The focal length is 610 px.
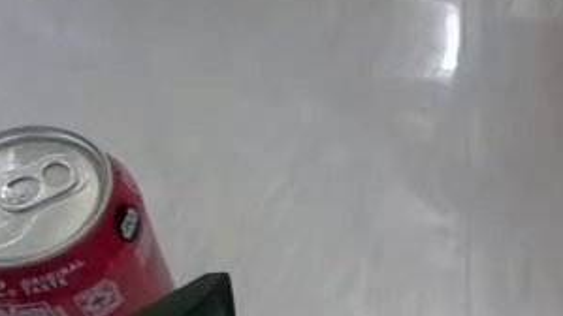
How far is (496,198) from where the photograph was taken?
35.4 centimetres

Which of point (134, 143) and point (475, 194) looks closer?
point (475, 194)

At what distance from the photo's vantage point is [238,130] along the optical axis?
0.391 m

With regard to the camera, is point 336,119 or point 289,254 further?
point 336,119

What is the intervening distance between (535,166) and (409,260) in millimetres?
110

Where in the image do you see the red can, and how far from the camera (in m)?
[36, 251], 0.197 m

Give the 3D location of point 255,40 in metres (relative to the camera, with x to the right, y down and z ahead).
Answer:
(-0.016, -0.081, 0.442)

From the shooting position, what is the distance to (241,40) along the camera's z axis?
44.2 cm

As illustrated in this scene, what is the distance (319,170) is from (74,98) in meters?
0.161

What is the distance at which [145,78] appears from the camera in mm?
420

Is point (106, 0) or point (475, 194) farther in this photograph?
point (106, 0)

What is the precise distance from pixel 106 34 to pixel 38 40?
0.140ft

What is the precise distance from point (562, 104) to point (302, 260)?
0.702 ft

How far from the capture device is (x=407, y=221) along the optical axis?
346 mm

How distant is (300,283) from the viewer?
12.78 inches

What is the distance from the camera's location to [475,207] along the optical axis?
350mm

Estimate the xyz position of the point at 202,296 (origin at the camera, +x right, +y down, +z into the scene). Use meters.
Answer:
(-0.012, 0.021, 0.096)

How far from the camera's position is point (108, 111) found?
0.403 meters
